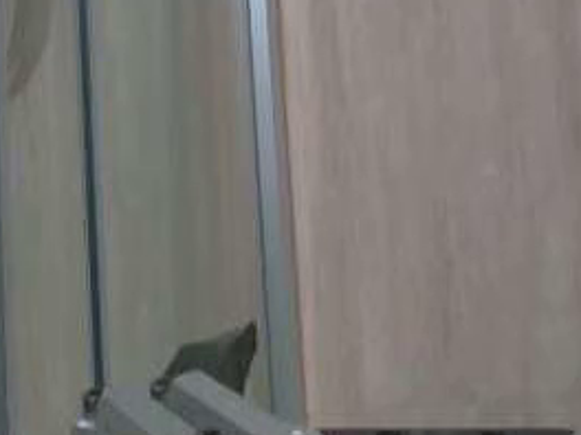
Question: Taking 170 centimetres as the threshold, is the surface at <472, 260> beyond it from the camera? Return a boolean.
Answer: false

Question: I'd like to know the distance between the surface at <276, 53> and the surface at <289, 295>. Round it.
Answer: Estimated: 24 centimetres.

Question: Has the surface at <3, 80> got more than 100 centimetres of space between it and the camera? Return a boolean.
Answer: false

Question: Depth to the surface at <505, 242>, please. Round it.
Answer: 85 centimetres from the camera.

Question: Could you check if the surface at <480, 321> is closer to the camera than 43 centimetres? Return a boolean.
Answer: false

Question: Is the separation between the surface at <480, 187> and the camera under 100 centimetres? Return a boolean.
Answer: true

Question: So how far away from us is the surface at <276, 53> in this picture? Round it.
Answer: Approximately 96 centimetres.

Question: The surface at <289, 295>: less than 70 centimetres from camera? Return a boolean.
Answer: false

